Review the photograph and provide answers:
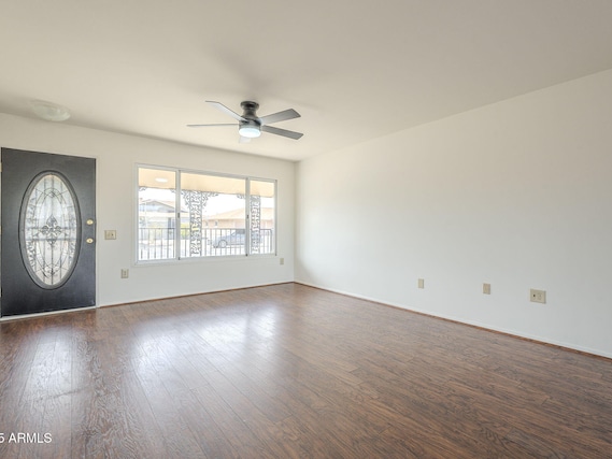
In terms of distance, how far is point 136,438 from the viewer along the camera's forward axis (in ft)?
5.47

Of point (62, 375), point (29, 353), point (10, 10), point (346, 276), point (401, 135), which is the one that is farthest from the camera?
point (346, 276)

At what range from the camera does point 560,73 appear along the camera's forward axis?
262 centimetres

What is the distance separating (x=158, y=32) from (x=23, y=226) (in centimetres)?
324

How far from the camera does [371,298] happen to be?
4668 millimetres

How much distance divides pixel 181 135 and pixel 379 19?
11.3ft

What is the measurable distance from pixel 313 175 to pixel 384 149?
170cm

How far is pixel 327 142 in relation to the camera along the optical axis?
4832 mm

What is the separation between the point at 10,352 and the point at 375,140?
15.7 ft

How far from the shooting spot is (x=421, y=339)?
308 cm

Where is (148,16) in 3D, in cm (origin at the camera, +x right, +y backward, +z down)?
(-103, -205, -140)

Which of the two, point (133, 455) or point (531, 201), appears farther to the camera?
point (531, 201)

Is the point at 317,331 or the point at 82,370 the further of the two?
the point at 317,331

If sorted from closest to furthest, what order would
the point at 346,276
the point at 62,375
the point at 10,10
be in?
the point at 10,10, the point at 62,375, the point at 346,276

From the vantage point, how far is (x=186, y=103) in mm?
3386

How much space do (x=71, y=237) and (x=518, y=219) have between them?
5.44m

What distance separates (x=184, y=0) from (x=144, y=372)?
2.61 metres

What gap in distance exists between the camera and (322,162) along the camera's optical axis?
563cm

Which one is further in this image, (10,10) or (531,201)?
(531,201)

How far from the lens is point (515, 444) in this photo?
1.56 meters

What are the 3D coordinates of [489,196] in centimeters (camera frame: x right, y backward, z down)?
(207, -334, -38)

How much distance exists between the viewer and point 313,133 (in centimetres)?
438

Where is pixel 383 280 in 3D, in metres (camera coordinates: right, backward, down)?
(1.16, -4.51, 0.75)
